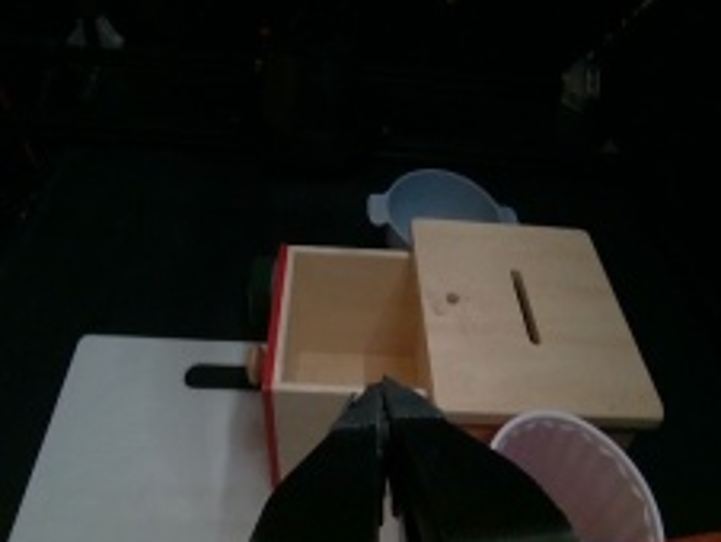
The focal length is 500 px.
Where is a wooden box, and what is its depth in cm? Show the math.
Location: (492, 323)
Endpoints: (265, 361), (623, 319)
Size in the image = sqrt((623 - 265)^2 + (361 - 319)^2) = 360 px
Real size ≈ 27.8 cm
Depth = focal length * real size / size in the image = 500 * 27.8 / 360 = 38.6 cm
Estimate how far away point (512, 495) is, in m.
0.083
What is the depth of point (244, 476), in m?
0.414
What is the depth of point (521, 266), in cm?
42.3
